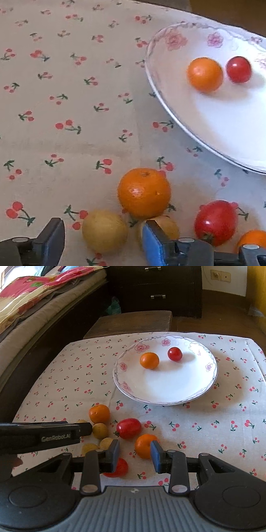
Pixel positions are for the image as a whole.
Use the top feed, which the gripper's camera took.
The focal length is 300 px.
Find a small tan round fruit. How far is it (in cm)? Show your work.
Location: (104, 232)
Edges: (81, 231), (128, 233)
Size in the image = √((128 − 81)² + (233 − 231)²) = 47 px
True size ≈ 2.8 cm
Distance = focal length × true size ÷ size in the image = 300 × 2.8 ÷ 47 = 17.9 cm
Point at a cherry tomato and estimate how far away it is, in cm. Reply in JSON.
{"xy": [239, 70], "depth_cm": 27.5}
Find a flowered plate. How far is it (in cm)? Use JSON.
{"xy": [247, 128], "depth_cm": 25.9}
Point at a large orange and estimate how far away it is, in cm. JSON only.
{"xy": [144, 193], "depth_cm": 18.1}
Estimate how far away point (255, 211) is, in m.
0.220
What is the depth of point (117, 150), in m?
0.225
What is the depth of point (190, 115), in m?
0.249
